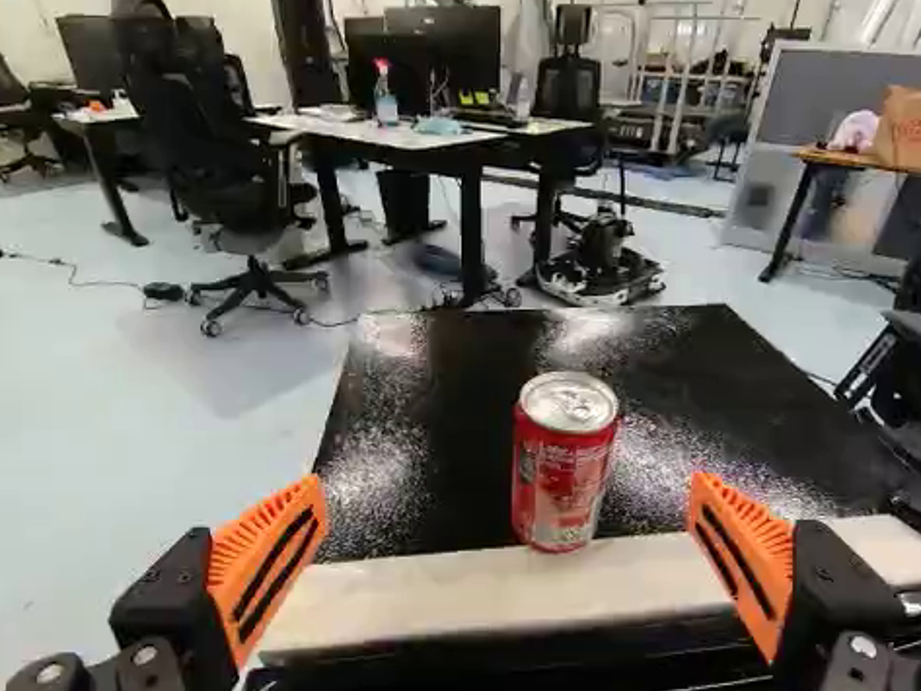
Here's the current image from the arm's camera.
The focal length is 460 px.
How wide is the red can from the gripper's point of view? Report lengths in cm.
5.4
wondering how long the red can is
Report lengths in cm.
11.1
